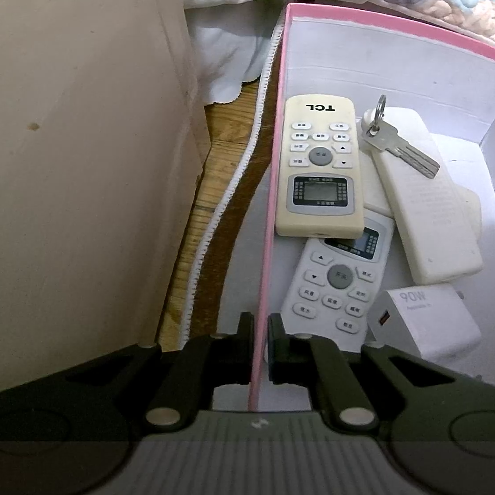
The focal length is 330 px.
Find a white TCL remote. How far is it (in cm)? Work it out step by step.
Location: (336, 283)
Edge pixels: (299, 263), (379, 287)
Size in the image = sqrt((379 - 299)^2 + (287 - 263)^2) = 84 px
True size: about 5.2 cm
Distance from the camera = focal length * true size / size in the image = 330 * 5.2 / 84 = 20.4 cm
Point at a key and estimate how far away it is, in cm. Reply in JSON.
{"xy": [385, 139], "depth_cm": 21.3}
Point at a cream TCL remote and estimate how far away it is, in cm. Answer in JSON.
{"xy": [319, 203], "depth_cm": 19.7}
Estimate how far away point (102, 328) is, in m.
0.134
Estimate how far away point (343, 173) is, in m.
0.205
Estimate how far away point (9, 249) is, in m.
0.074
